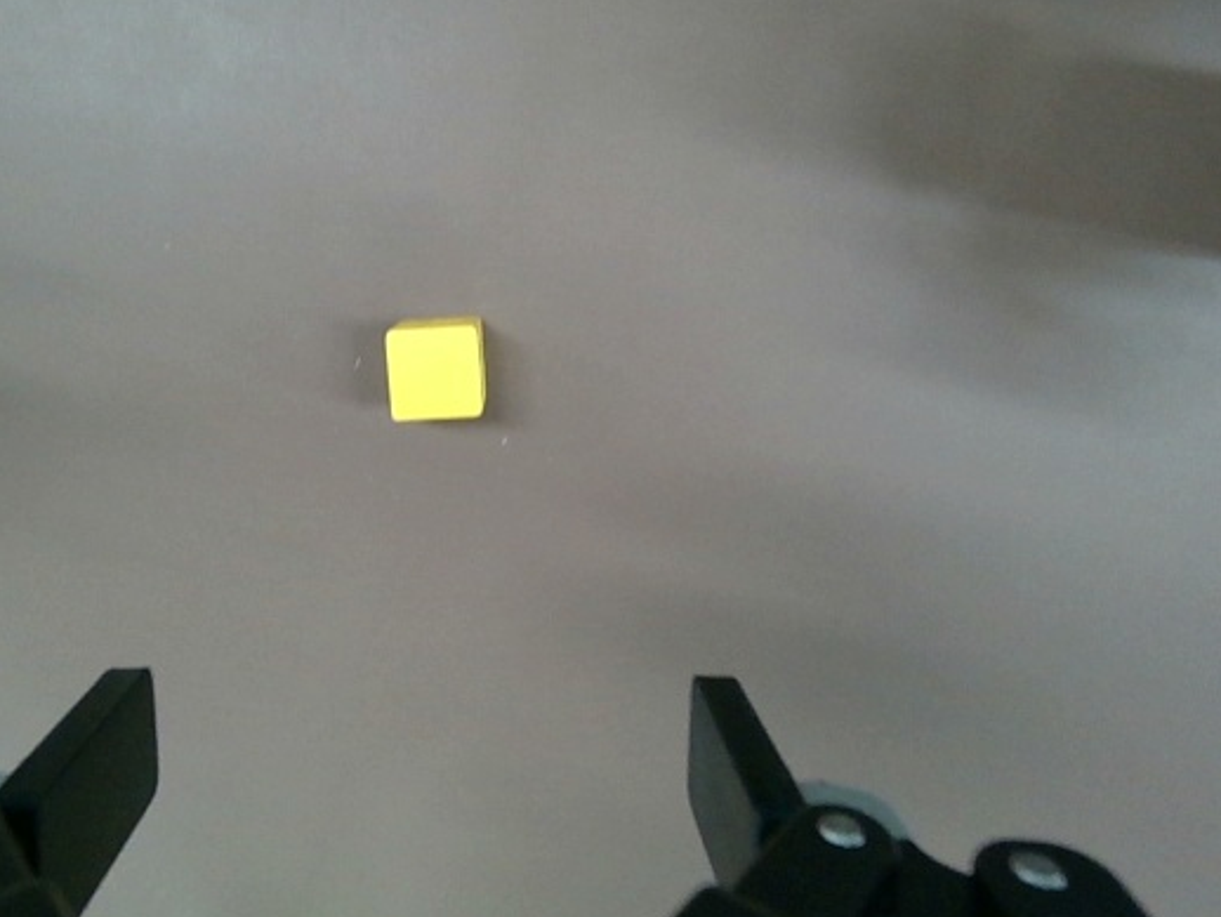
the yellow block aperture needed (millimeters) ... 53
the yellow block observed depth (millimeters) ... 495
